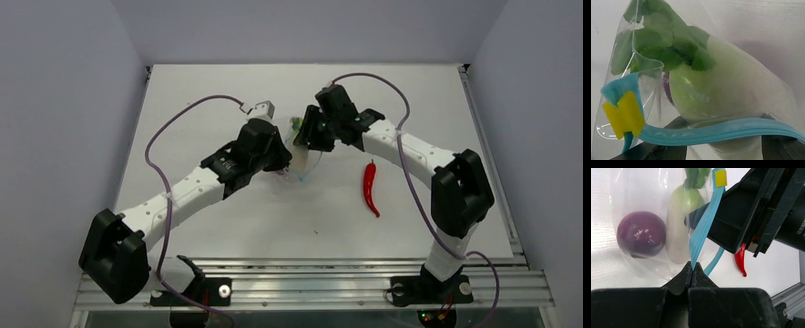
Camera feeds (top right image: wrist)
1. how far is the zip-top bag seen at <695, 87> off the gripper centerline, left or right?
left by 1.4 centimetres
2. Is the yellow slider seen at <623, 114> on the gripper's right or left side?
left
